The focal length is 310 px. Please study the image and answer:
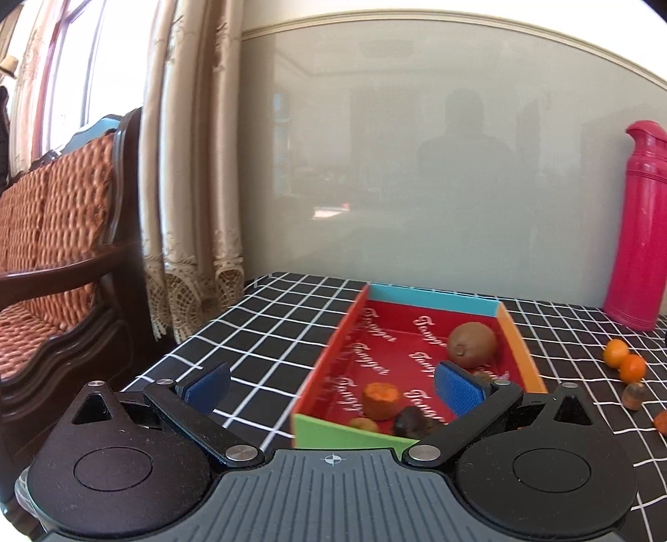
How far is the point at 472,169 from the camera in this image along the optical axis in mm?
482

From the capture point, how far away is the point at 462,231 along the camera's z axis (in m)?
0.521

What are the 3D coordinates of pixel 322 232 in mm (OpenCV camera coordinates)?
(-21, -108, 598)

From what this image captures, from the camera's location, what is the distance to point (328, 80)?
0.499 m

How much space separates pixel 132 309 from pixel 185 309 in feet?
0.540

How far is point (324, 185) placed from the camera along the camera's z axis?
568 mm

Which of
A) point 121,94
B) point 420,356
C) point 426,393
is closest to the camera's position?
point 426,393

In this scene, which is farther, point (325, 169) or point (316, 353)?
point (325, 169)

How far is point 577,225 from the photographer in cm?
44.4

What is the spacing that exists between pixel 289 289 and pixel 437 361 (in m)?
0.274

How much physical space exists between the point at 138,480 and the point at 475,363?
30.0 cm

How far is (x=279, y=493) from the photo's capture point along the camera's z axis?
4.8 centimetres

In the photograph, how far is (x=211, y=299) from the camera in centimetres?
60.5

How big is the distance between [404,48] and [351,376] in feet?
1.836

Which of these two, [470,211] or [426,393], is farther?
[470,211]

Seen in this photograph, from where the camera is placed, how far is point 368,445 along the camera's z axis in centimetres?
14.7

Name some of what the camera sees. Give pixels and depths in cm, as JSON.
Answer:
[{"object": "box", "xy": [329, 363], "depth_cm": 23.0}, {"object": "kiwi", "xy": [472, 344], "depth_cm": 27.8}]

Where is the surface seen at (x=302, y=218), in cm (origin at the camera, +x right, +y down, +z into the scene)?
(-6.2, -13.7, 60.1)
